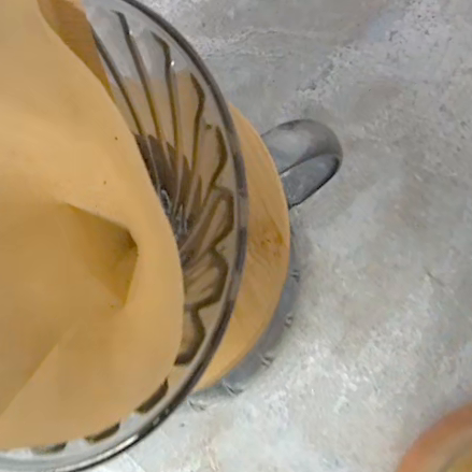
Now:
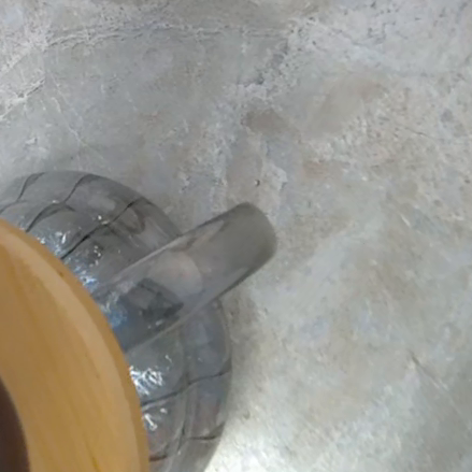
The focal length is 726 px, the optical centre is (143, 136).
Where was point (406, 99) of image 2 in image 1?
[415, 98]
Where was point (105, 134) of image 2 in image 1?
hidden
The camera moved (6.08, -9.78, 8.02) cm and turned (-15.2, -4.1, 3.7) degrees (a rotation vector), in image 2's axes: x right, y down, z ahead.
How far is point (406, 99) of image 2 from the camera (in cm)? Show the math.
Match in image 1: (415, 98)
Lens distortion: small
Without the rotation = (415, 98) rotated by (15.2, 4.1, -3.7) degrees = (484, -128)
Shift in y = -128 - 99 = -227 px
Pixels from centre = -128 - 136 = -264 px
Depth = (focal length * move down - pixels from centre * move ahead) / shift = (726 * (-9.78) - (-264) * 8.02) / (-227) = (-7100.28 - (-2117.28)) / (-227) = -4983 / (-227) = 22.0 cm
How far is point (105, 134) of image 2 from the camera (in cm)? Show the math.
Match in image 1: hidden, so can't triangulate
Estimated depth ≈ 25.3 cm
